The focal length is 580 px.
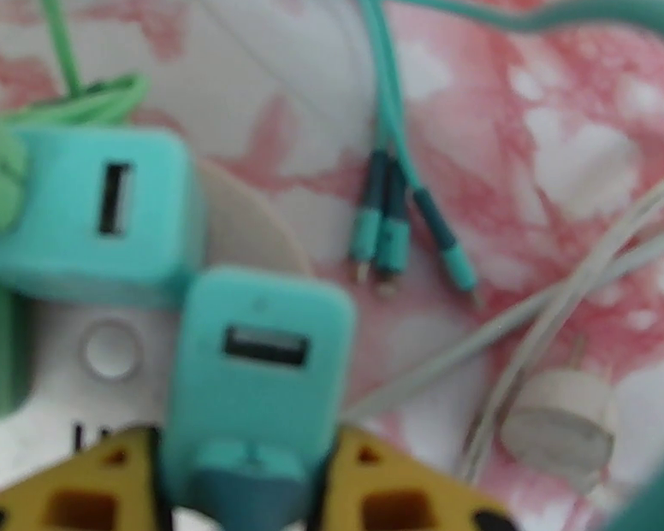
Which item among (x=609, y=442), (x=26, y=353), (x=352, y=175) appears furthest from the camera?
(x=352, y=175)

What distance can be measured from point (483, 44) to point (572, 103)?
1.51 inches

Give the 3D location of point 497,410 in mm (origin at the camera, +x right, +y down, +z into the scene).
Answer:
(50, 44, 160)

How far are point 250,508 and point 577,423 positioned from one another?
102 mm

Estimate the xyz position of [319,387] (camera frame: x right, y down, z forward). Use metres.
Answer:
(-0.001, 0.018, 0.083)

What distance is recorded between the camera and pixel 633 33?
0.189 meters

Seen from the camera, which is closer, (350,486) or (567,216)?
(350,486)

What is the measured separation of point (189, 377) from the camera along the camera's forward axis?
3.16 inches

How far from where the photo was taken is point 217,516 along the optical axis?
7.0 cm

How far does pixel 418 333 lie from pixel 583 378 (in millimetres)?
52

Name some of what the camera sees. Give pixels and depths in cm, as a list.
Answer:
- teal plug (258, 359): 8.3 cm
- loose round white plug (561, 424): 14.0 cm

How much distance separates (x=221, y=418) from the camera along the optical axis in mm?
80

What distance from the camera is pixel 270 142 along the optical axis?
16.3cm

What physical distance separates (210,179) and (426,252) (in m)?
0.072

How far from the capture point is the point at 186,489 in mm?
76

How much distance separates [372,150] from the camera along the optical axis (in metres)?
0.167

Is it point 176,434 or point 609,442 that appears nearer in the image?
point 176,434

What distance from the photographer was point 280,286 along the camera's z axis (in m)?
0.084
